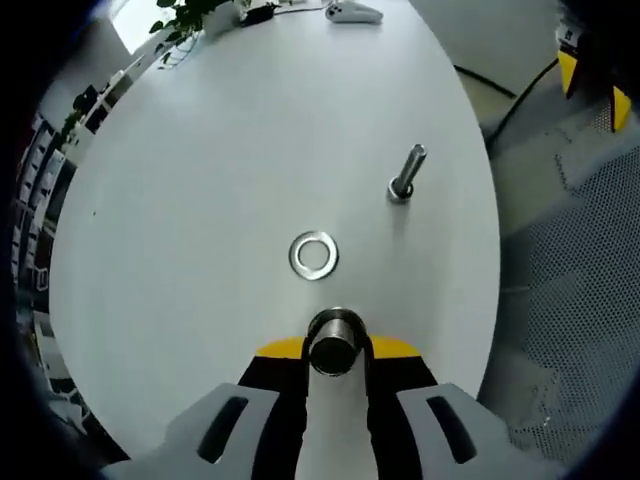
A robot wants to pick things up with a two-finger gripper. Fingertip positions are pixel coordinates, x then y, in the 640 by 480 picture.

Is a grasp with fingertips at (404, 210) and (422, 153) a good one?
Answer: Yes

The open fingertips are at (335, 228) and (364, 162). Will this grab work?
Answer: No

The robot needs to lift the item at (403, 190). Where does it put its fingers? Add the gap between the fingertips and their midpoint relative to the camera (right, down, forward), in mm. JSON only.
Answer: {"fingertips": [[370, 159], [443, 191]], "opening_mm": 56, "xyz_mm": [52, -48, 135]}

